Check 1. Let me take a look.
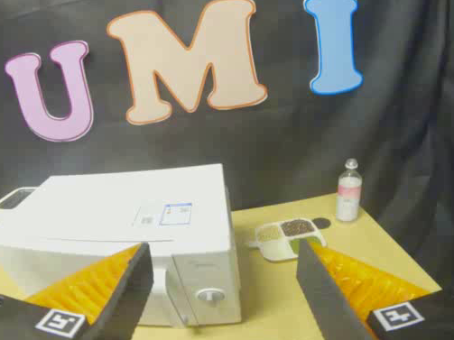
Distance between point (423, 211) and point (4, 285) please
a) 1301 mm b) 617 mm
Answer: a
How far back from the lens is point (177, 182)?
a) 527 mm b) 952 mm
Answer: a
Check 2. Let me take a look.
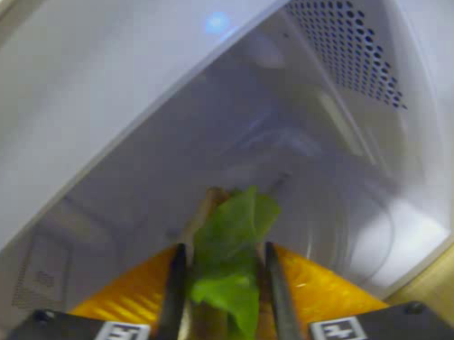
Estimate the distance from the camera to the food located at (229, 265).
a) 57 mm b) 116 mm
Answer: b
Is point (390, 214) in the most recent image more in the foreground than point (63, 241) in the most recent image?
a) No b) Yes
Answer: b
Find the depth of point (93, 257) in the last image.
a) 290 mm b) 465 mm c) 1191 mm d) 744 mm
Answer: a
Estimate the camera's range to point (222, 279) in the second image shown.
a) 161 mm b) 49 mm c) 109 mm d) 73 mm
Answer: c
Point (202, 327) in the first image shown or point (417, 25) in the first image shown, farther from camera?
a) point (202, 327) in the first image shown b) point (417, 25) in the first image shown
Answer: b
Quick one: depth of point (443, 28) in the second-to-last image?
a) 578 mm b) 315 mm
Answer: a
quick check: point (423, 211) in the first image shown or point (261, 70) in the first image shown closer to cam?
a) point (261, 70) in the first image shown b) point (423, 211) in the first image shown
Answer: a
